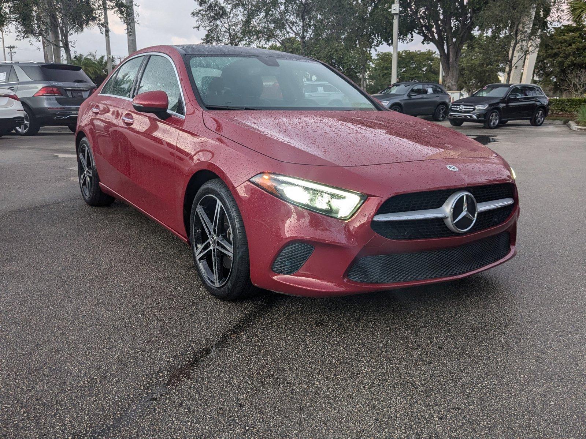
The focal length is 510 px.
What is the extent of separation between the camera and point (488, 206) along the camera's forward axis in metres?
2.91

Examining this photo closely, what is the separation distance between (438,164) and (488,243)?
0.63 m

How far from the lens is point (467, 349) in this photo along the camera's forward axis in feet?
8.60

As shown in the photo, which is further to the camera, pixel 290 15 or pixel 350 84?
pixel 290 15

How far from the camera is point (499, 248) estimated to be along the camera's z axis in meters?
3.19

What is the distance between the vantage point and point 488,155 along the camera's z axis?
3236 millimetres

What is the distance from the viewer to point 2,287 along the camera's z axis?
11.0 feet

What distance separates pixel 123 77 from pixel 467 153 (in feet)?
10.8

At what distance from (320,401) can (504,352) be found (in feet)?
3.42

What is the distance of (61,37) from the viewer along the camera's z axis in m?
20.8

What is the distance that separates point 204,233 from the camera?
10.8ft

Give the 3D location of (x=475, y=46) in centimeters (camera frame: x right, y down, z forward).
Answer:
(1376, -1306, 3862)

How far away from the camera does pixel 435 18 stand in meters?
31.7

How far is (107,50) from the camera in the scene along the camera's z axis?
111 ft

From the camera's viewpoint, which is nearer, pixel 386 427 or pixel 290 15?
pixel 386 427

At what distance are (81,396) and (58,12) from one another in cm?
2066

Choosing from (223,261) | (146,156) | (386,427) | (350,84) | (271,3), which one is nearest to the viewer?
(386,427)

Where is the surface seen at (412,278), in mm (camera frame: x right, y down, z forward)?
(634, 316, 2713)

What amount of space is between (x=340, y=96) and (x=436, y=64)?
244 feet

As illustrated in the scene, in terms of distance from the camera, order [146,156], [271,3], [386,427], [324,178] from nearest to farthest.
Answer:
[386,427] → [324,178] → [146,156] → [271,3]

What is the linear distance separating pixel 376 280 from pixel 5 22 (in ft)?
69.8

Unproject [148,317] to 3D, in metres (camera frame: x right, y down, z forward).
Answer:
(-0.84, 0.57, 2.96)

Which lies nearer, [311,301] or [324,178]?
[324,178]
